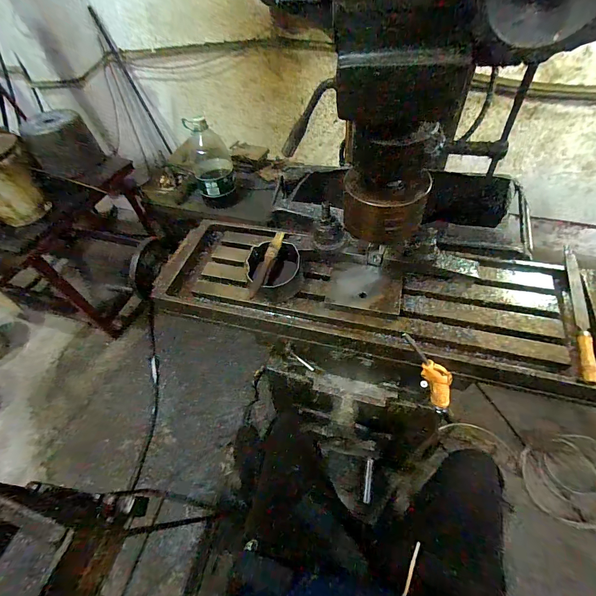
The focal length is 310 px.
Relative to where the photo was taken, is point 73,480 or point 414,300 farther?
point 73,480

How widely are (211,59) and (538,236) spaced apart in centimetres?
187.3

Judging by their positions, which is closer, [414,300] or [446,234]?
[414,300]

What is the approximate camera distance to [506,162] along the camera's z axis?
4.709 ft

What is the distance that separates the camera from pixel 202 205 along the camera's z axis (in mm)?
1430

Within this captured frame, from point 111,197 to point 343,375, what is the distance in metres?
1.437

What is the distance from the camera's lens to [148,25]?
1.467 meters

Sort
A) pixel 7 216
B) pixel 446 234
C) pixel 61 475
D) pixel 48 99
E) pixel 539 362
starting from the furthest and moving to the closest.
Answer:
pixel 48 99, pixel 61 475, pixel 7 216, pixel 446 234, pixel 539 362

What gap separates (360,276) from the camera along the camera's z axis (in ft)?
1.910

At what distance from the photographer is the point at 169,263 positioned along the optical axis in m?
0.661

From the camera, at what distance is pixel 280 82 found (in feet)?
4.874

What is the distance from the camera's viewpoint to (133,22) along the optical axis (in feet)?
4.837

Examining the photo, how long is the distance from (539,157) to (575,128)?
14.3 cm

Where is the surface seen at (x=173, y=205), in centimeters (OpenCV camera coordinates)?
(-56.7, -42.2, 142.8)

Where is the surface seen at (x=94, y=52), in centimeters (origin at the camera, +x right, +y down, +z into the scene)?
(-101.4, -122.3, 156.4)

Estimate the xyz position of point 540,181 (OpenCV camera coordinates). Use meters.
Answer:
(1.127, -0.541, 1.455)

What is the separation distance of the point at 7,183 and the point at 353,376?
4.101 feet

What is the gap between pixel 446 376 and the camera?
49.7cm

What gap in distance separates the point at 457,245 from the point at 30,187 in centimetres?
140.9

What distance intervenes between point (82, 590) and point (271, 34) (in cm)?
180.1

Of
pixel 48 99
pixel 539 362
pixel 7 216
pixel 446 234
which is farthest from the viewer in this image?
pixel 48 99

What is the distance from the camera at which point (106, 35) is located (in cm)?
153.8

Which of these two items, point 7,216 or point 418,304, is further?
point 7,216
